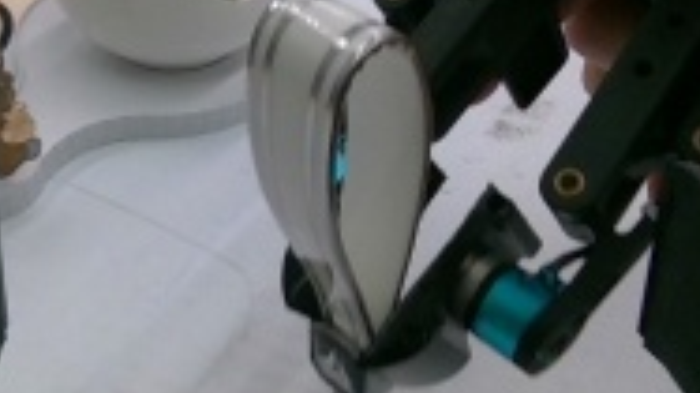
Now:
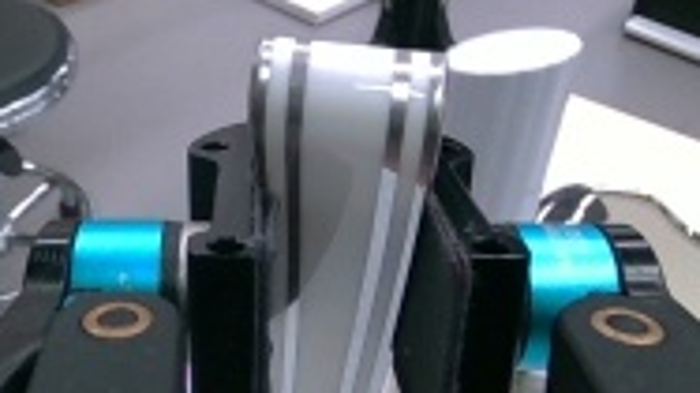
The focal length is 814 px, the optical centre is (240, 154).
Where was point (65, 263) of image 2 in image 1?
on the gripper
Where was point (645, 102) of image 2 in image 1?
out of view
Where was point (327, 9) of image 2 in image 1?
out of view
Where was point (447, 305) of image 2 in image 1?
on the gripper
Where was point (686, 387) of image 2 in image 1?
on the gripper
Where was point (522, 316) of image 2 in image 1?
on the gripper
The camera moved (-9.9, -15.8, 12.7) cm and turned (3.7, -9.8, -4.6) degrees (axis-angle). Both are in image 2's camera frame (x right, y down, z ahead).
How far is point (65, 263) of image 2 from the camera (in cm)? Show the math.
In image 1: it moves with the camera, so can't triangulate
Depth ~ 8.7 cm
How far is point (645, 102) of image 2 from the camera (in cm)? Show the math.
In image 1: out of view, so can't triangulate
Depth ~ 174.9 cm
